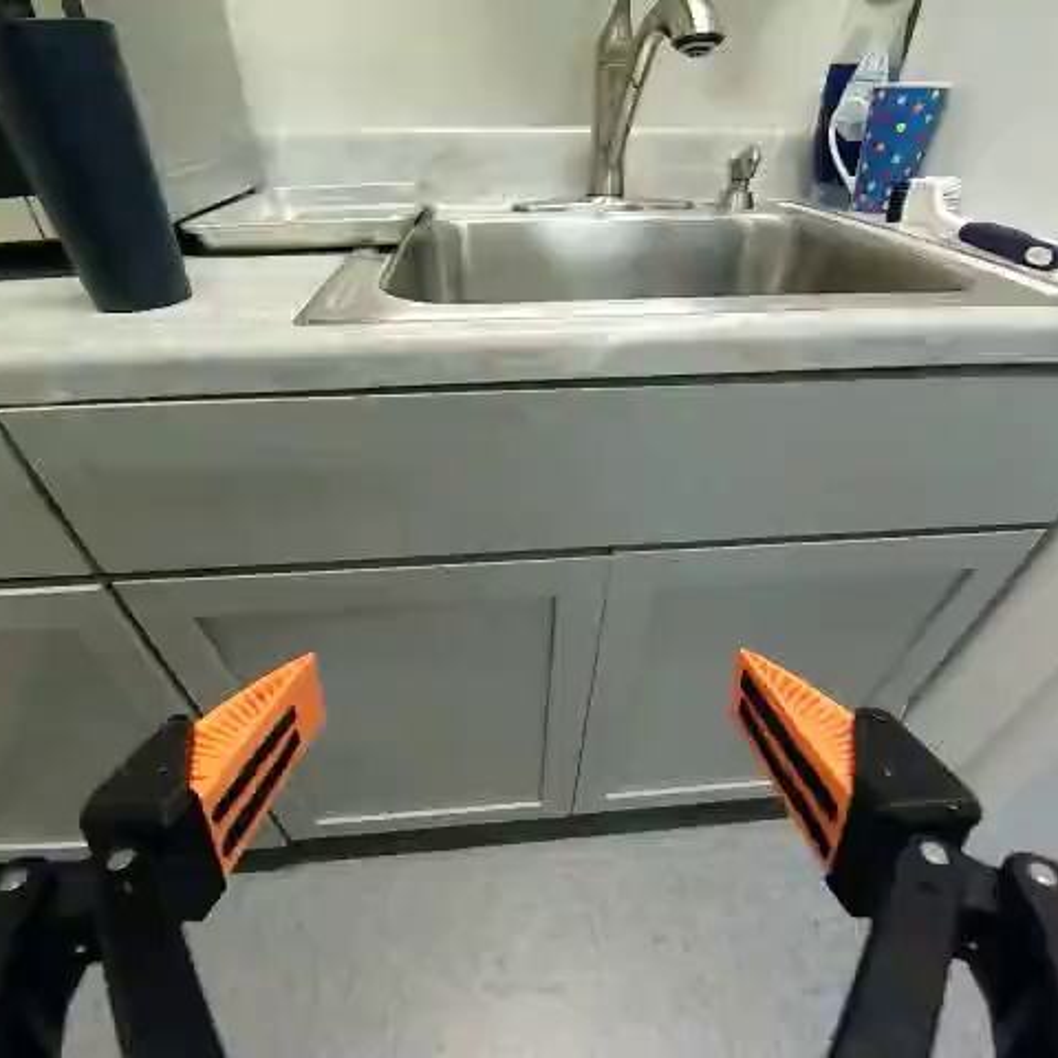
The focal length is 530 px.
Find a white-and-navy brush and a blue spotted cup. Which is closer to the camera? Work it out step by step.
White-and-navy brush: pixel (1015, 245), depth ≈ 50.9 cm
Blue spotted cup: pixel (900, 144), depth ≈ 67.0 cm
Comparison: 50.9 < 67.0
Closer: white-and-navy brush
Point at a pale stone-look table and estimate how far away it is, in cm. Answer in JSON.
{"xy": [228, 331], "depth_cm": 36.7}
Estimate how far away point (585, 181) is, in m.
0.80
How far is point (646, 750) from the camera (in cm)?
74.2
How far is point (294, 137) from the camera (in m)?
0.74
